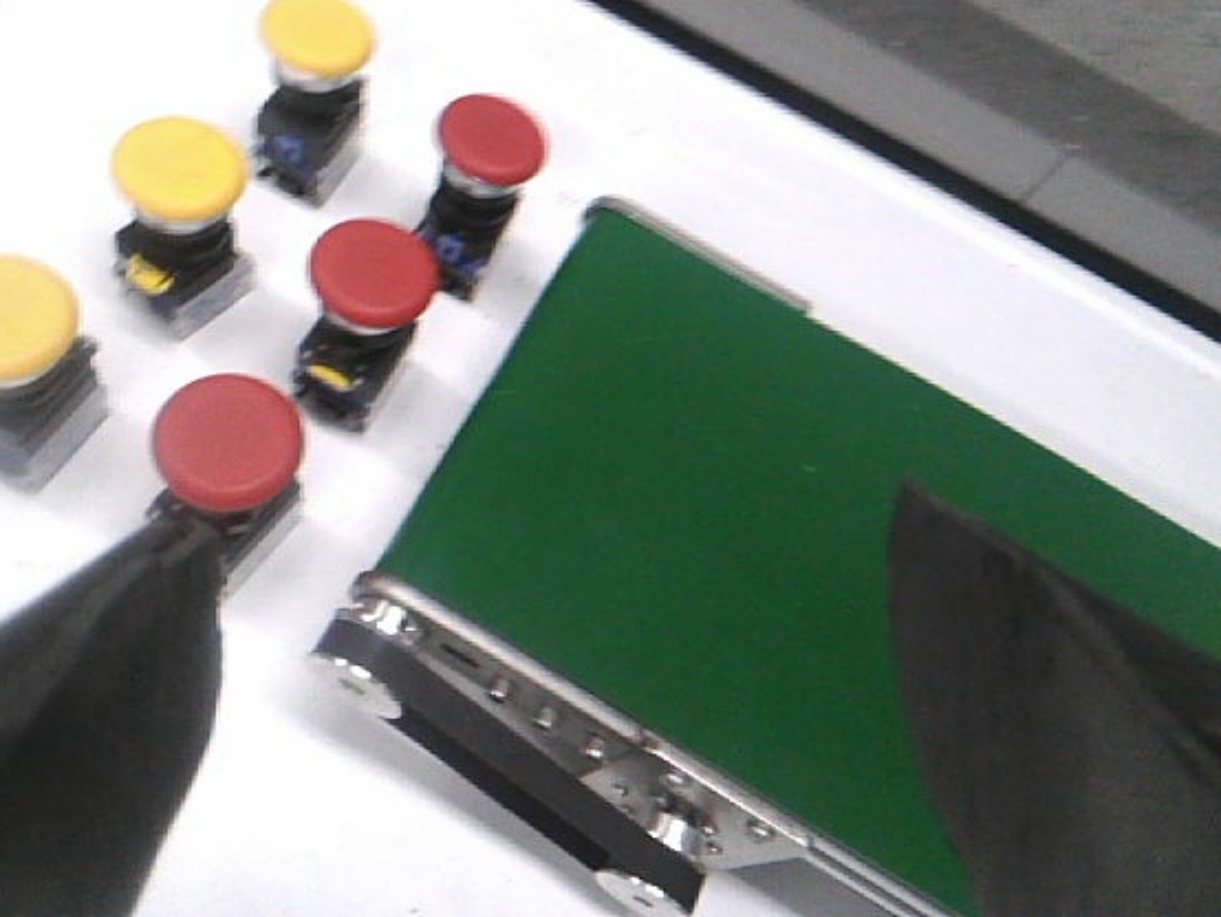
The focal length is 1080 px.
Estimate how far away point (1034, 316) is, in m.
0.483
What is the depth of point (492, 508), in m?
0.296
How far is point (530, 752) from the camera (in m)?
0.276
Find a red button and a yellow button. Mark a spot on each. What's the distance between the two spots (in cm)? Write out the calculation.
Red button: at (225, 441), depth ~ 28.1 cm
Yellow button: at (1, 316), depth ~ 28.2 cm
Difference across the image ~ 6.6 cm
Depth difference = 28.2 - 28.1 = 0.1 cm
Straight-line distance = sqrt(difference across the image**2 + depth difference**2) = sqrt(6.6**2 + 0.1**2) = 6.6 cm
